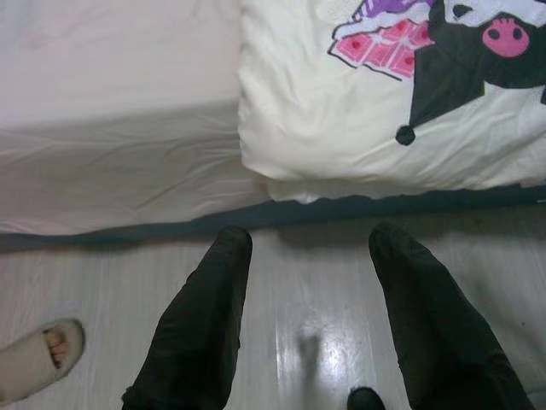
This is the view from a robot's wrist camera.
Question: What's the extra depth of point (151, 306) beyond point (493, 55)? Answer in inches.
Answer: 17.7in

Question: What's the extra depth of point (202, 108) beyond point (276, 70)? Answer in inches.
Answer: 2.9in

Question: How far is point (239, 108) from point (500, 156)? Answer in inches.
Answer: 10.4in

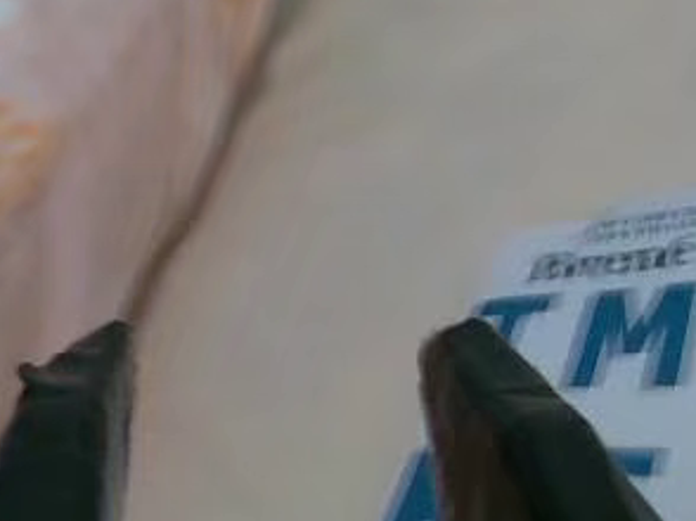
Question: What's the extra depth of point (417, 261) beyond point (659, 309)? Answer in inches.
Answer: 2.6in

Question: What's the extra depth of point (278, 193) beyond point (619, 503)? Answer in inches.
Answer: 13.2in

Question: How far is point (356, 190) from point (408, 36)? Answer in inches.
Answer: 5.7in

